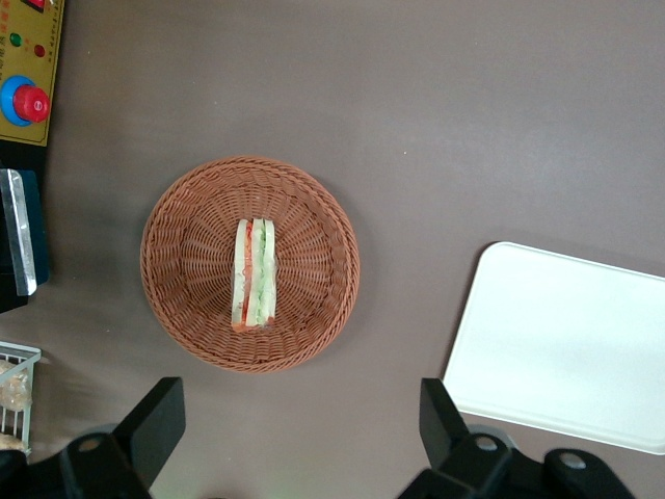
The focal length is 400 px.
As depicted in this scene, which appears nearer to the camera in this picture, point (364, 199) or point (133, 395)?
point (364, 199)

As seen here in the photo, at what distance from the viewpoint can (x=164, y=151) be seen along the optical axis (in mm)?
562

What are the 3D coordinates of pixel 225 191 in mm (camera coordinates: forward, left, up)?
(559, 152, 88)

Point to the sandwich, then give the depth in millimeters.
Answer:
(255, 273), 504 millimeters

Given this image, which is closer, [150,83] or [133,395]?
[150,83]

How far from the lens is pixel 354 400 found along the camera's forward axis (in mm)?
621

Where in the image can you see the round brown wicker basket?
[183,261]

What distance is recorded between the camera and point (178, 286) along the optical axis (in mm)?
580

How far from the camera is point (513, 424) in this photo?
614 mm

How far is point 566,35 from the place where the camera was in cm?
51.8

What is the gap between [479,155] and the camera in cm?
54.9

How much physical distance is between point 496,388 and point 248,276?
15.95 inches

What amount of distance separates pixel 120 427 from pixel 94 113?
573 millimetres

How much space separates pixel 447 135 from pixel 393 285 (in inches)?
8.69

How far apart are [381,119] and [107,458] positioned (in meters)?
0.517

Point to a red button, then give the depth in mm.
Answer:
[24,105], 485 mm

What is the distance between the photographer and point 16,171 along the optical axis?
1.615 ft

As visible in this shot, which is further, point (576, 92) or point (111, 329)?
point (111, 329)

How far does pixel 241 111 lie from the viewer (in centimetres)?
54.9

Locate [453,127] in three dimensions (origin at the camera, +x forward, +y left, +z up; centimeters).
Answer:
(54.4, -16.0, 17.3)

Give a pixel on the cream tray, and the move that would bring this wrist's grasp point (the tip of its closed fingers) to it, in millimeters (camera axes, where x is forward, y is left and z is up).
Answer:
[561, 343], offset (426, -345, -78)
